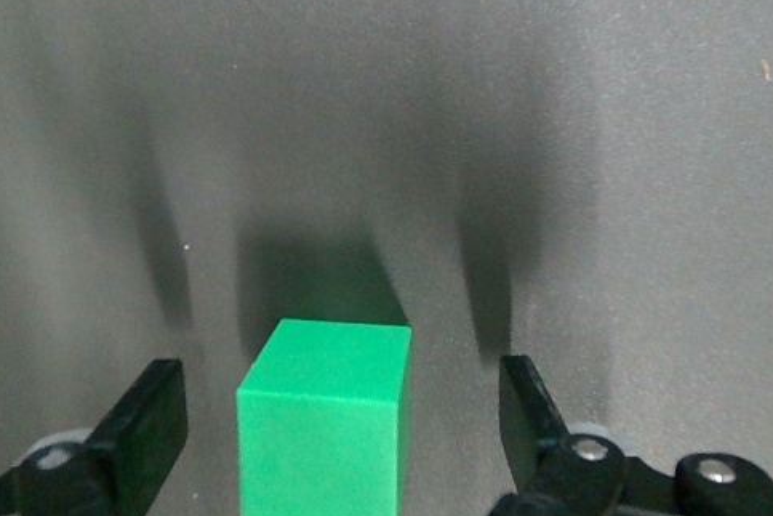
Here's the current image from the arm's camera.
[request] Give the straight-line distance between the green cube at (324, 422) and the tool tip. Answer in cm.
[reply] 3.3 cm
